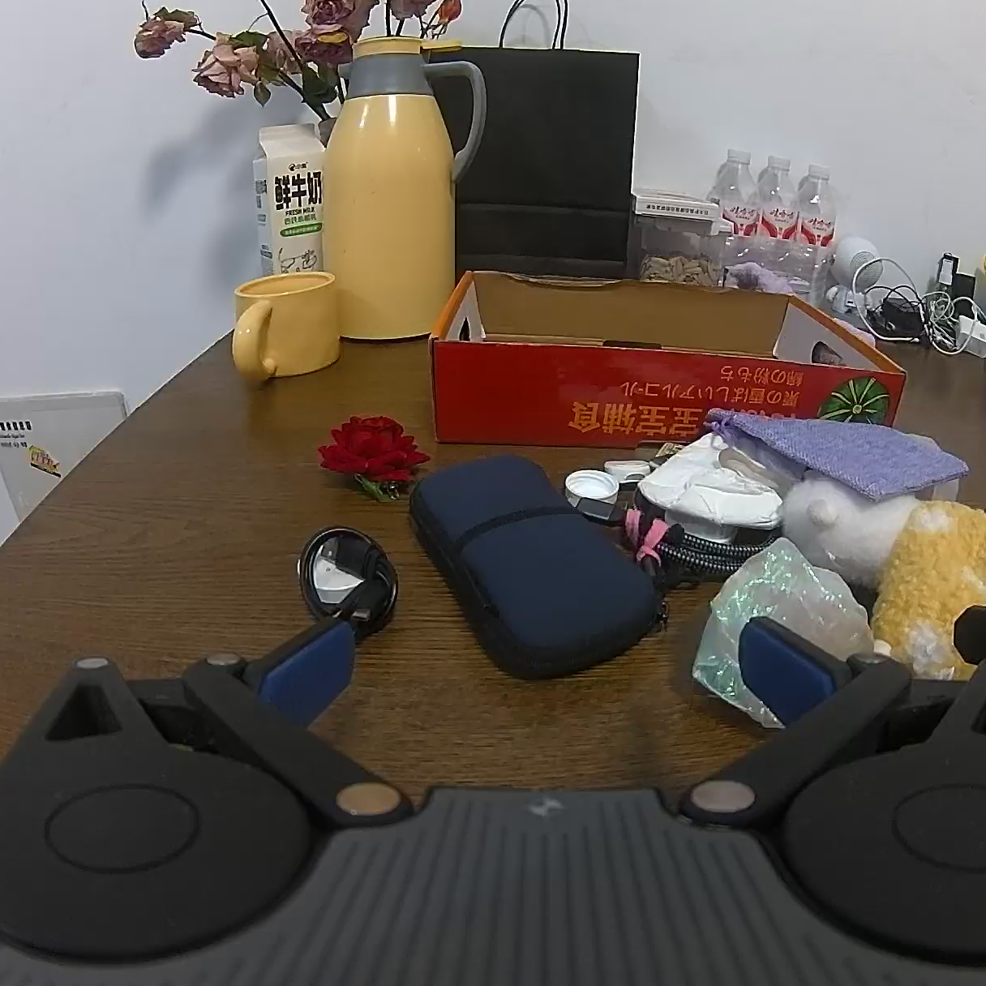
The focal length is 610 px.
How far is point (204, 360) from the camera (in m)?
0.548
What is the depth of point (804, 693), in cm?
10.8
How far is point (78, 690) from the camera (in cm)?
7.3
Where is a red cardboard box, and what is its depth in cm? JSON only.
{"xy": [531, 362], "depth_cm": 37.0}
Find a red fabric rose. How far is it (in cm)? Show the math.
Position in the image: (373, 449)
Edges: (331, 435), (424, 462)
Apparent size = sqrt((424 - 331)^2 + (462 - 435)^2) = 97 px
Physical size ≈ 5.8 cm
Distance from the camera = focal length * physical size / apparent size = 610 * 5.8 / 97 = 36.5 cm
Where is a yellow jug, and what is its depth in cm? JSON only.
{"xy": [391, 171], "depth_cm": 51.5}
